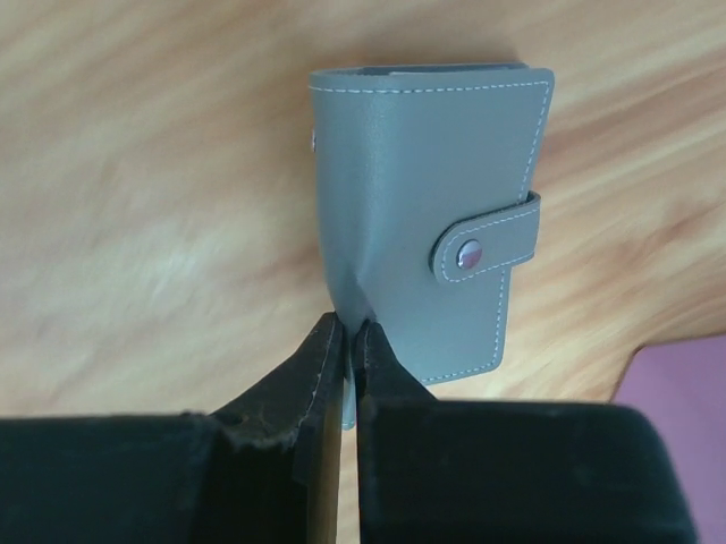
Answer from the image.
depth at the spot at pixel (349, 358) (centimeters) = 12.7
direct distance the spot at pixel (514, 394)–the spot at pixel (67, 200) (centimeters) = 18.7
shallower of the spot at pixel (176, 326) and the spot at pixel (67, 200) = spot at pixel (67, 200)
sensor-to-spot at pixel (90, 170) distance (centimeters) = 14.5
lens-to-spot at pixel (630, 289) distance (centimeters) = 19.8
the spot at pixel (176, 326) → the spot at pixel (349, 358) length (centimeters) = 7.8
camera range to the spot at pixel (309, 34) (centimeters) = 13.7
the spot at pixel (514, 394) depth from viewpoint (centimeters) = 21.5
